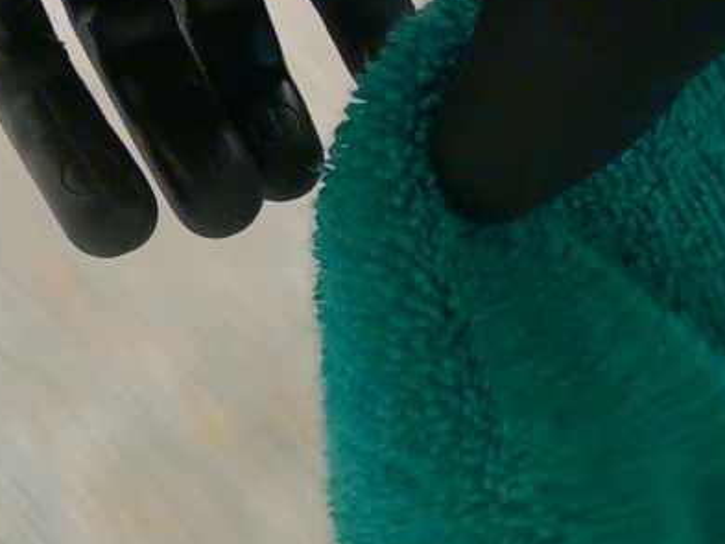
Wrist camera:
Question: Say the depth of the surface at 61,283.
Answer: The distance between the camera and the surface at 61,283 comes out to 571 mm.

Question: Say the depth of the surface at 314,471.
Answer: The distance between the camera and the surface at 314,471 comes out to 545 mm.

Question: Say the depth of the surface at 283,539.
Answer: The distance between the camera and the surface at 283,539 comes out to 534 mm.

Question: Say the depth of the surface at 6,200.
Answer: The distance between the camera and the surface at 6,200 comes out to 585 mm.

